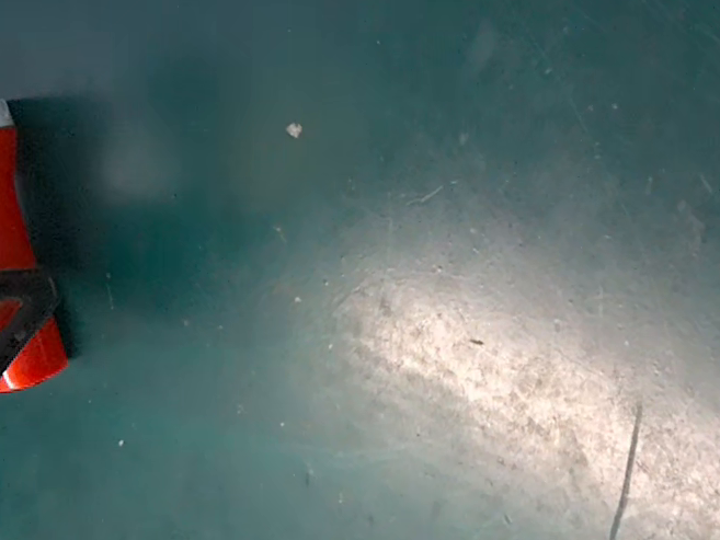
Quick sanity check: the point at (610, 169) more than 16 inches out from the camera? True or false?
False.
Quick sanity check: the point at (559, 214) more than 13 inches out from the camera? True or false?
False.
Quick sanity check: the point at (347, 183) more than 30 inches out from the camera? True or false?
False.
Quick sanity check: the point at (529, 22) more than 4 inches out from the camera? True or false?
True.
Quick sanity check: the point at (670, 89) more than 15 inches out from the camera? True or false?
False.
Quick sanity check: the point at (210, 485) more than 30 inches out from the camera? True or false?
False.
